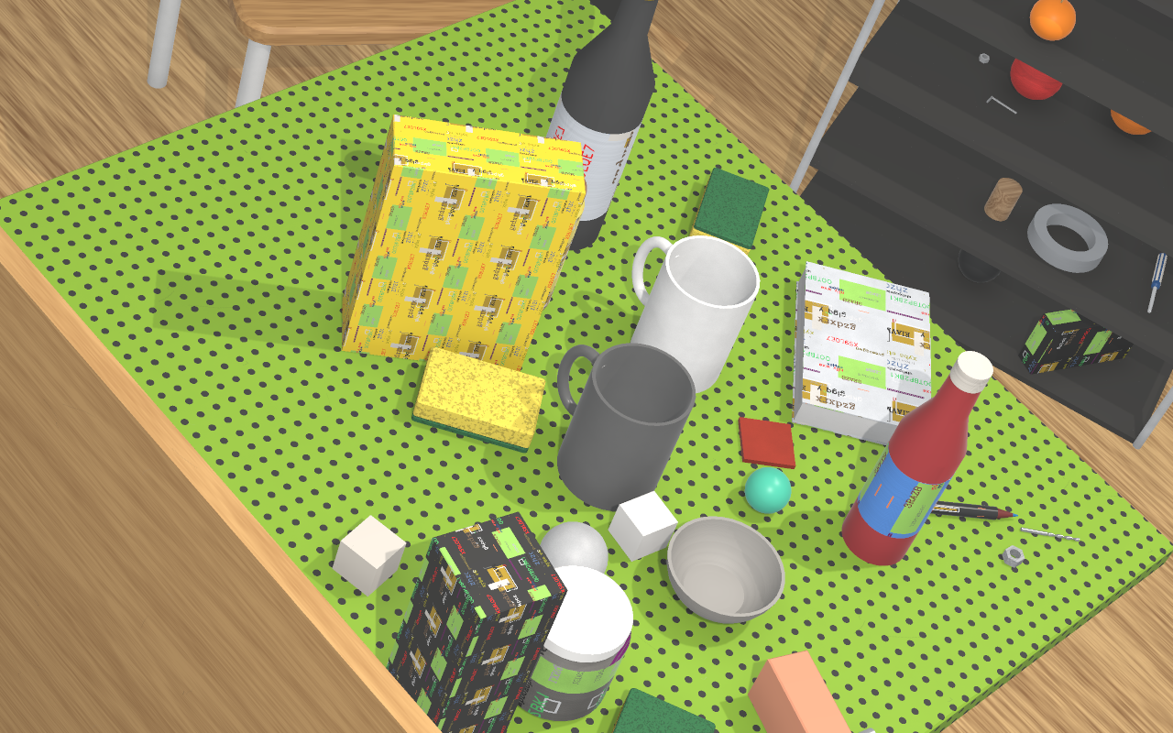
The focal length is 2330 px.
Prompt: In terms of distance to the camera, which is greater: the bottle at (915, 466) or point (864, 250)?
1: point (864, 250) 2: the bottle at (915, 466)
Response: 1

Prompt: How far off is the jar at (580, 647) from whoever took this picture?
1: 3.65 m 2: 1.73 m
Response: 2

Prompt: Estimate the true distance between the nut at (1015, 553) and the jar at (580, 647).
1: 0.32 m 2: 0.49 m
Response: 2

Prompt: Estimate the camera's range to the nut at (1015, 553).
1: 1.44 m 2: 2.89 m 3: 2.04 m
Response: 3

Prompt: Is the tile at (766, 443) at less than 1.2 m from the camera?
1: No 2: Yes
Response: 1

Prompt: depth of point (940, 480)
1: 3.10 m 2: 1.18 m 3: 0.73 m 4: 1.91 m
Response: 4

